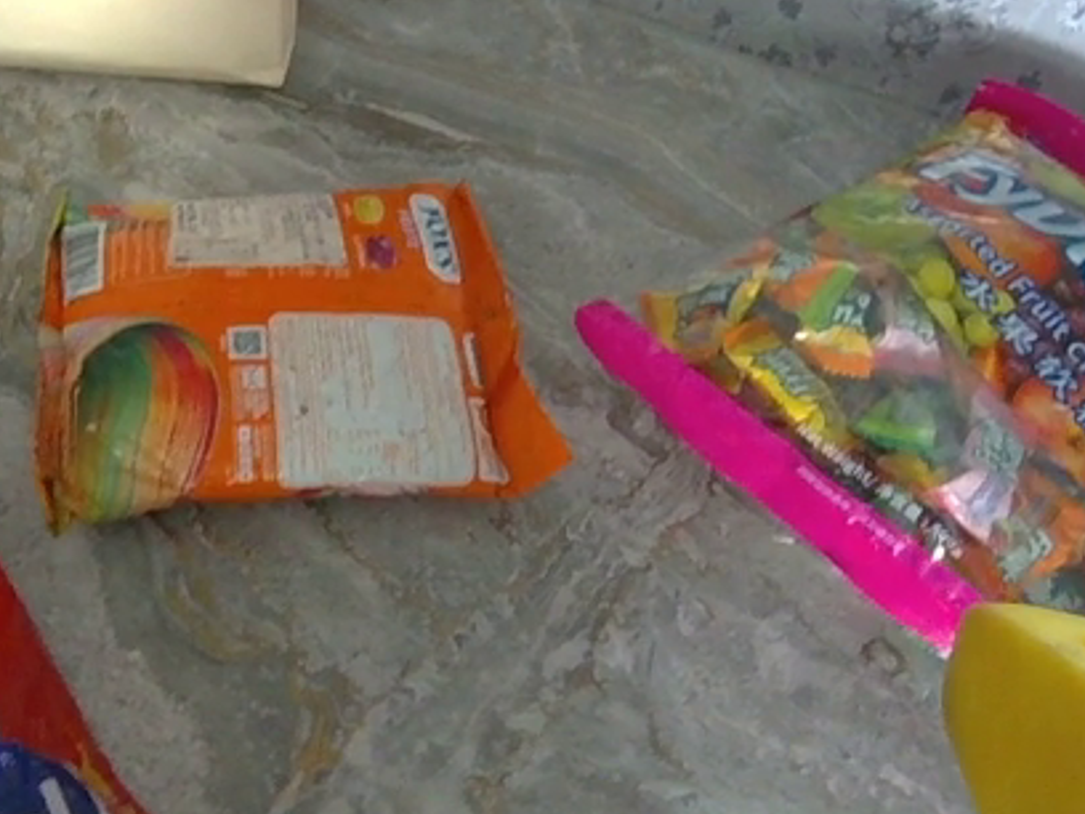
Told to pick the object farther left in the photo, which should the robot choose: the candy packet at [993, 373] or the orange packet at [301, 347]?
the orange packet
After mirroring the image horizontally, which of the two has the smaller x coordinate, the orange packet at [301, 347] or the candy packet at [993, 373]?
the candy packet
